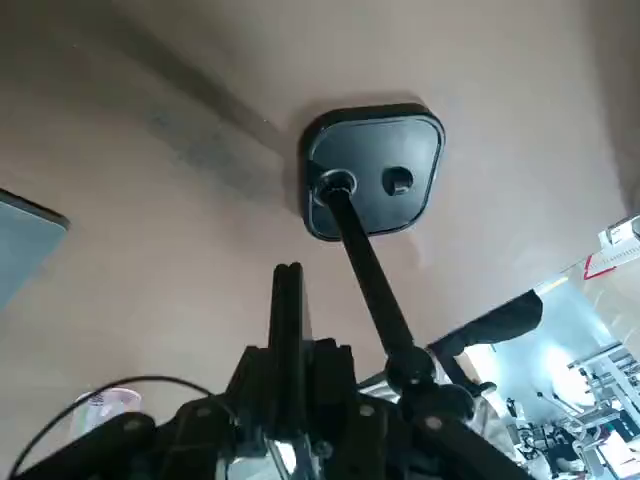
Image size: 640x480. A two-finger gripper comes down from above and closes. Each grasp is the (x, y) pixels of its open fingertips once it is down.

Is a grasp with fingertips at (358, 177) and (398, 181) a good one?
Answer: No

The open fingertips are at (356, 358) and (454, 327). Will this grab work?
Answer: Yes

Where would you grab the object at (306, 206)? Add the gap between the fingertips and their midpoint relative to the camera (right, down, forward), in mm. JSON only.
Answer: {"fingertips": [[403, 356], [456, 314]], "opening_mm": 47, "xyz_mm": [63, 56, 232]}

